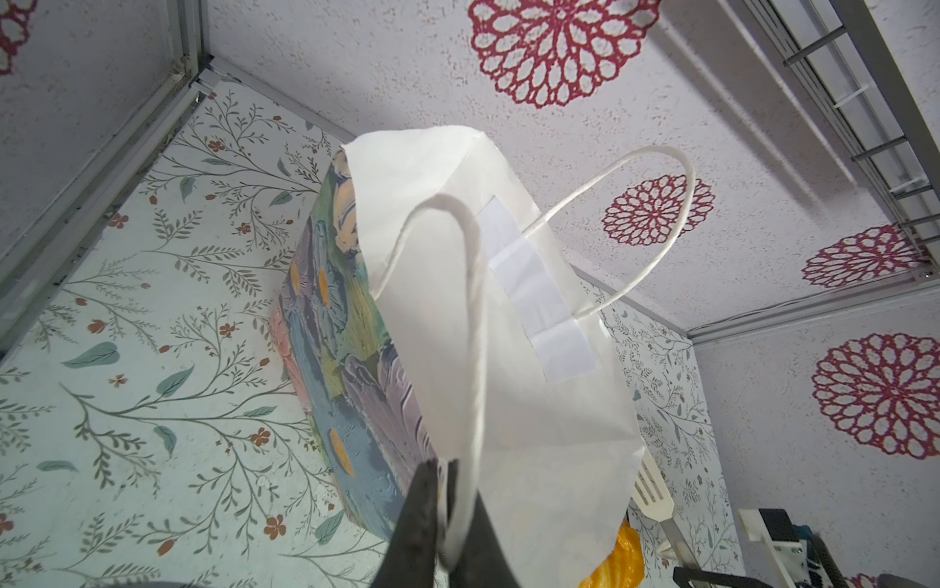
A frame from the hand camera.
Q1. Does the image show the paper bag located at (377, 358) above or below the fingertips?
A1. above

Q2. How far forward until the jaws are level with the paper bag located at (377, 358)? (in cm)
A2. 5.7

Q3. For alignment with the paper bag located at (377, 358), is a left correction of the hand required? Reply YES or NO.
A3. YES

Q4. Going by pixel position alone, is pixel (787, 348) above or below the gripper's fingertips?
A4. above

